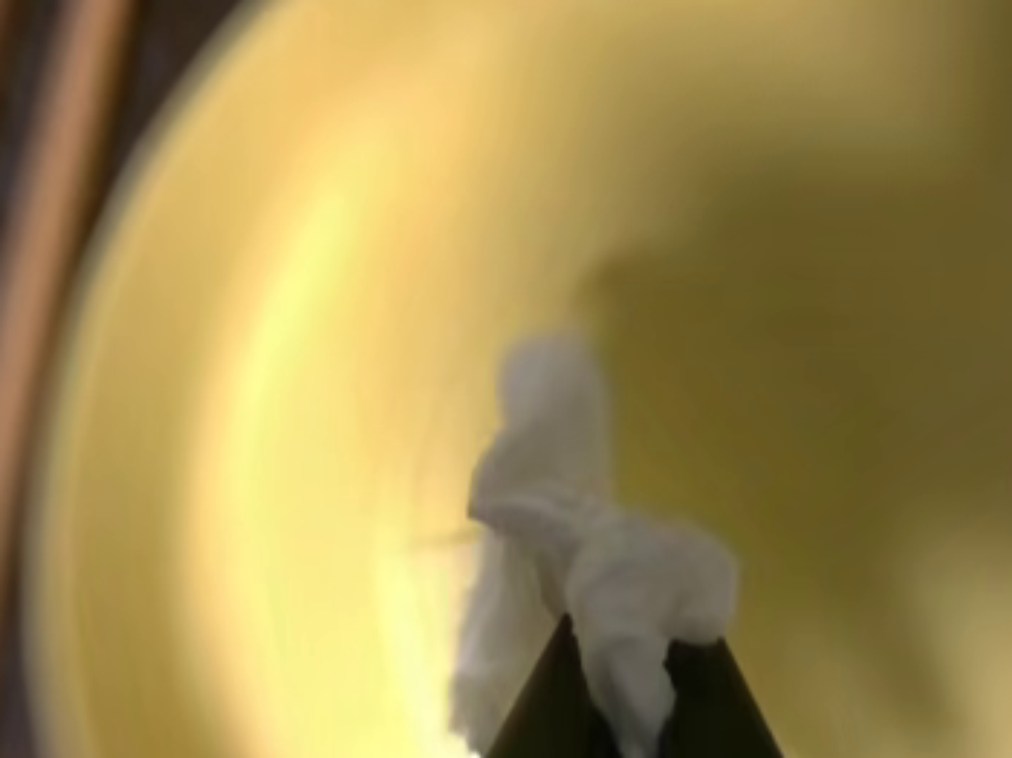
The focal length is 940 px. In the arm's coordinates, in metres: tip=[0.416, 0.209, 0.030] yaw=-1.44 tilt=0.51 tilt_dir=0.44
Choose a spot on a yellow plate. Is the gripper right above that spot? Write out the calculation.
Yellow plate: pixel (1001, 143)
Going straight down, the gripper lands at: (663, 618)
Gap right in the image ≈ 0.043 m
Gap up in the image ≈ 0.062 m
Image right, in the arm's axes = (cos(yaw), sin(yaw)) = (cos(-1.44), sin(-1.44)) = (0.130, -0.991)
Image up, in the arm's axes = (-sin(yaw), cos(yaw)) = (0.991, 0.130)
Move = gap right × image right + gap up × image up = 0.043 × (0.130, -0.991) + 0.062 × (0.991, 0.130) = (0.067, -0.035) m
Target = tip + move = (0.416, 0.209) + (0.067, -0.035) = (0.483, 0.174) m
Distance to move = √(0.067² + (-0.035)²) = 0.076 m
Lined up (within 0.02 m)? 0.076 ≥ 0.02, so no
